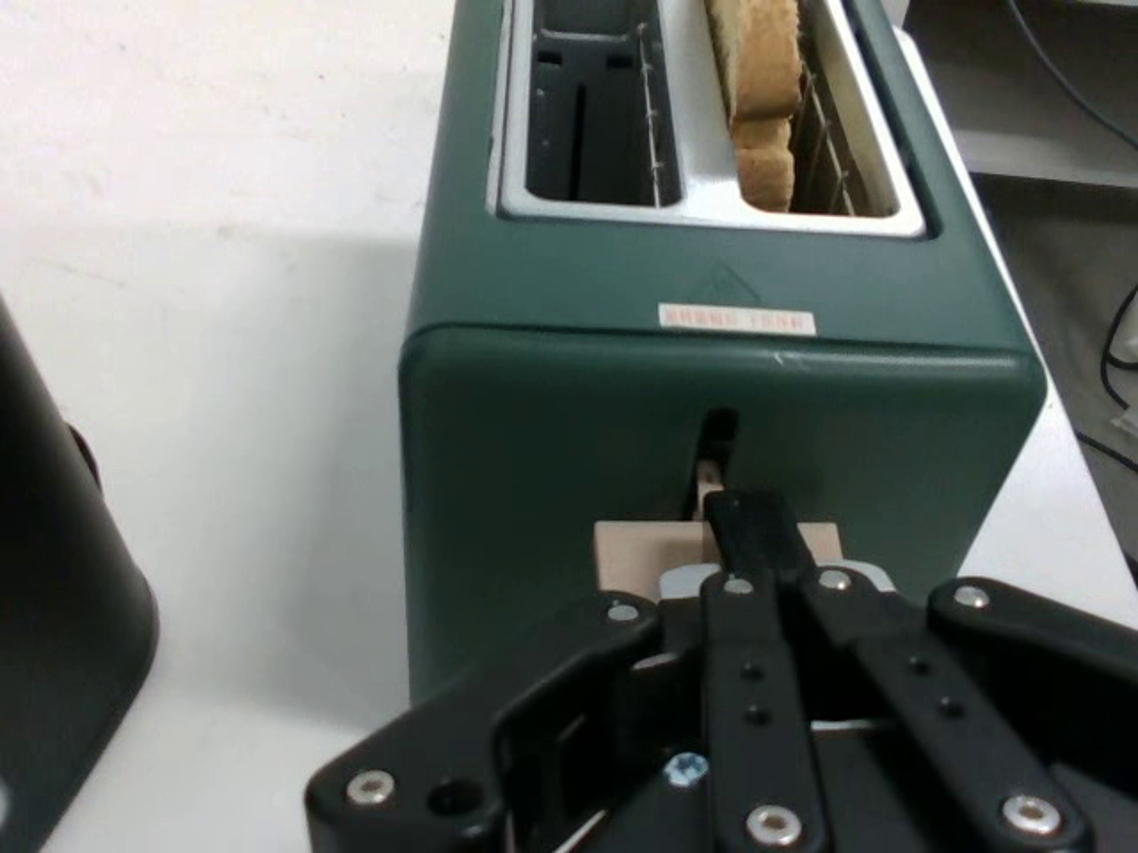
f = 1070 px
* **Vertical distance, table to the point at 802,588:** 17.2 centimetres
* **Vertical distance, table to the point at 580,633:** 17.5 centimetres
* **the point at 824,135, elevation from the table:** 14.4 centimetres
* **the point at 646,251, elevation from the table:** 16.1 centimetres
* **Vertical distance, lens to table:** 29.5 centimetres
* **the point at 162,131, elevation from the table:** 0.0 centimetres
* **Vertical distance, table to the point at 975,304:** 16.0 centimetres
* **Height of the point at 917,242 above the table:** 16.1 centimetres
